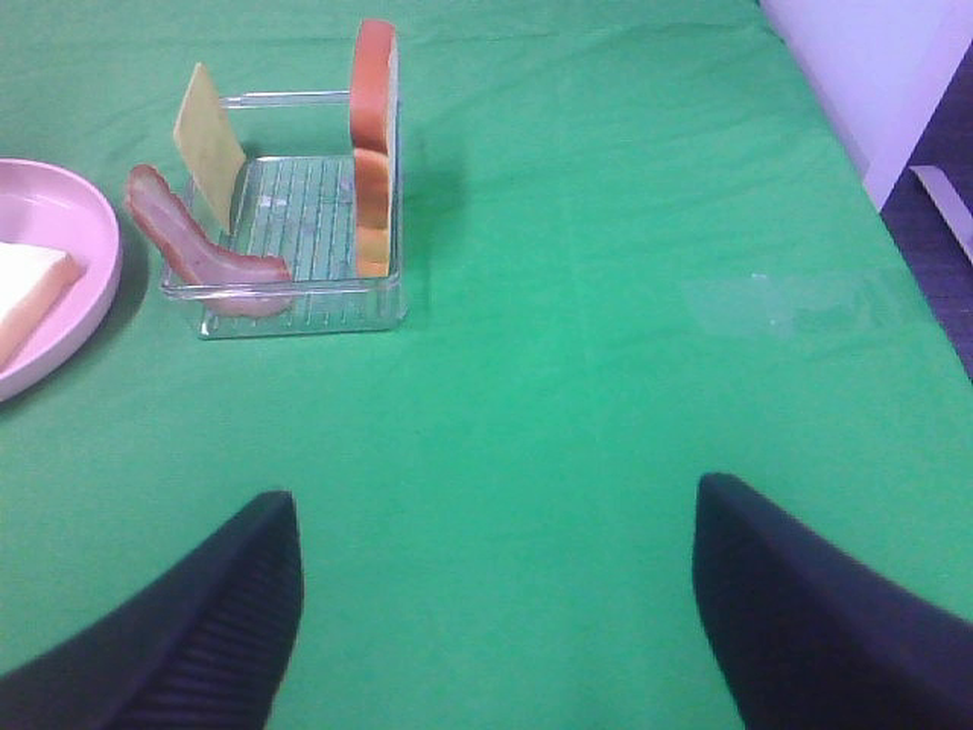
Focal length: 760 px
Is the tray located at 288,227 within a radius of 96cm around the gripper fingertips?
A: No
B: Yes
B
